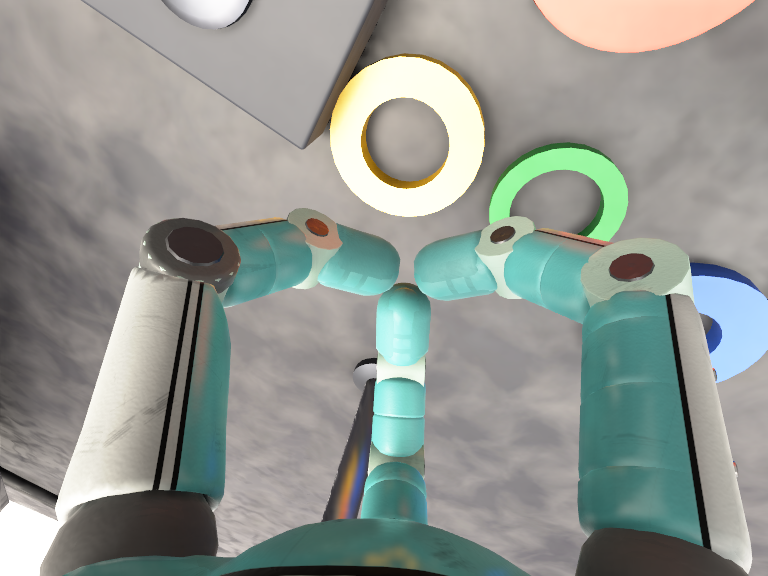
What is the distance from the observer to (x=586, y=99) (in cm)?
17.1

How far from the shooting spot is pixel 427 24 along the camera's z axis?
0.167m

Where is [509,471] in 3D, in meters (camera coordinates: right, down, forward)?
(0.116, 0.169, 0.359)

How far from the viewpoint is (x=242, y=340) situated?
32.8 centimetres

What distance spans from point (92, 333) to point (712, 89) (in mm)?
481

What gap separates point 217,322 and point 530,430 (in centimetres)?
30.9

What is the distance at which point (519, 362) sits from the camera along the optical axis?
274mm

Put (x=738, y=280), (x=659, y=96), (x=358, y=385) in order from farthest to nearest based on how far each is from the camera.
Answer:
1. (x=358, y=385)
2. (x=738, y=280)
3. (x=659, y=96)

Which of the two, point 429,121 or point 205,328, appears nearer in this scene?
point 205,328

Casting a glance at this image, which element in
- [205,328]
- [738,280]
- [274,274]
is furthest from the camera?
[738,280]

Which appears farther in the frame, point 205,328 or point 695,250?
point 695,250

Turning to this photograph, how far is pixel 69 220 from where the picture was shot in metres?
0.287

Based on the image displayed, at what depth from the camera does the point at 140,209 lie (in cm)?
26.5

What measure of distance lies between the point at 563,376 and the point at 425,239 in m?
0.142

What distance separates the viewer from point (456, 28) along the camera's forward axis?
16.5 centimetres

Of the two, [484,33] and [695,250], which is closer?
[484,33]

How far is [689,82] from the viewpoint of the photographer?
0.522 feet

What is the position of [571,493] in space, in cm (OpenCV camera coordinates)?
(17.3, 18.9, 35.9)

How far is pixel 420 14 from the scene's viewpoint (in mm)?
165

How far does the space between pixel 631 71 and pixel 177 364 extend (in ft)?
0.644

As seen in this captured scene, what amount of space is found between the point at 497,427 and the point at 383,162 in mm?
236

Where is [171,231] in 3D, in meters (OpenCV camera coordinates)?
(-0.041, -0.011, 0.076)

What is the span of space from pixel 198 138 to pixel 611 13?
207 mm
